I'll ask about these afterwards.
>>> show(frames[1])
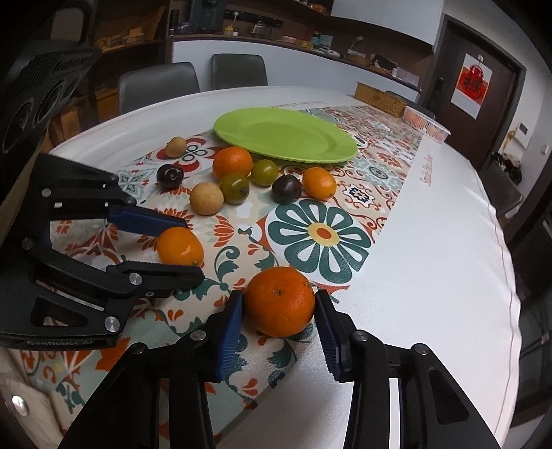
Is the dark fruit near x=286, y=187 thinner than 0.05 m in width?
yes
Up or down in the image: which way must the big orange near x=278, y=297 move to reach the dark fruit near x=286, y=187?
up
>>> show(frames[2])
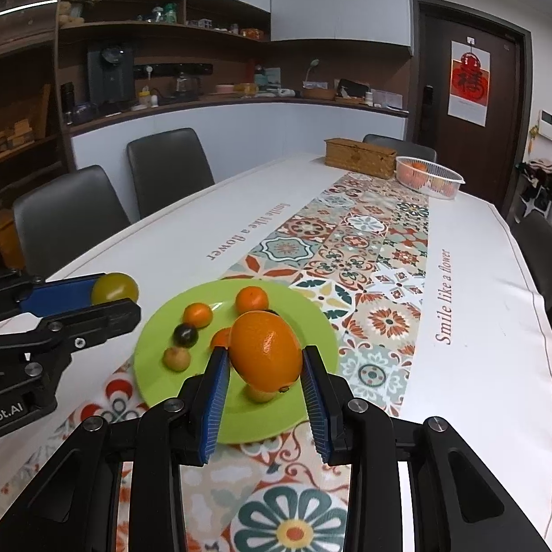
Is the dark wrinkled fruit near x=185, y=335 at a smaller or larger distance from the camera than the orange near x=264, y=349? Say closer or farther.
farther
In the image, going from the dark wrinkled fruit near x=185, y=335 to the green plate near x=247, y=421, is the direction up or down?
down
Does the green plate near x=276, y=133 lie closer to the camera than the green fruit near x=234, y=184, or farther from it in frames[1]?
farther
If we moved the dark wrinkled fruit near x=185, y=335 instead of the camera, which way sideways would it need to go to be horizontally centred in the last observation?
right
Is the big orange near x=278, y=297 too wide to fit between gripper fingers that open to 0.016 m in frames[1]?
yes
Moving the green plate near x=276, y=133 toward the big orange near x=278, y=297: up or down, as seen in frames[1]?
down
